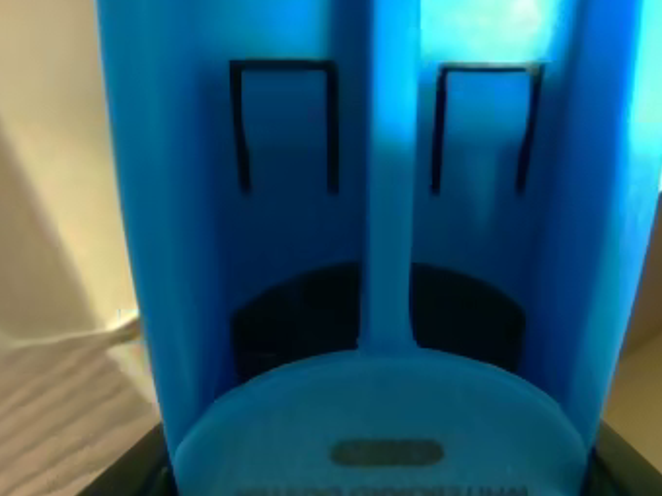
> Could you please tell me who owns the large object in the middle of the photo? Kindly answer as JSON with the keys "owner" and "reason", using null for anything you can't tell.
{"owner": null, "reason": "The photo can't show who owns the object."}
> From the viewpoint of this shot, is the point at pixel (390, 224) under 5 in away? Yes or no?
yes
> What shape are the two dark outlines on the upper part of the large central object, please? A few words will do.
Upside-down U shapes
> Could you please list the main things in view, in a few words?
Blue plastic-looking object, pale upright surface, streaky brownish surface
